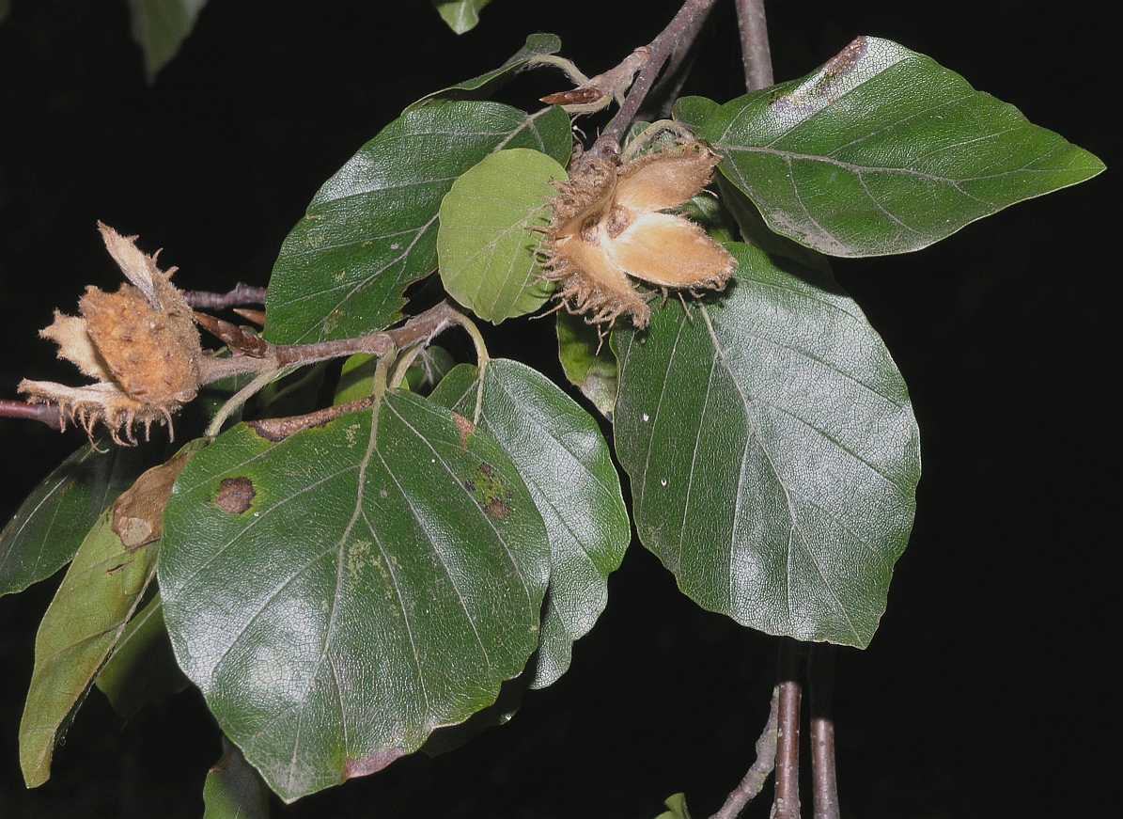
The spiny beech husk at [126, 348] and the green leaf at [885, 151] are 116 millimeters apart.
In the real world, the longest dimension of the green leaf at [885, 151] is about 61 millimeters.
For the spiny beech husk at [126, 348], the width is 28 millimeters.
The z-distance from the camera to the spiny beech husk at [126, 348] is 234 millimeters.
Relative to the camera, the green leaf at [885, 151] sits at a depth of 248 millimeters.
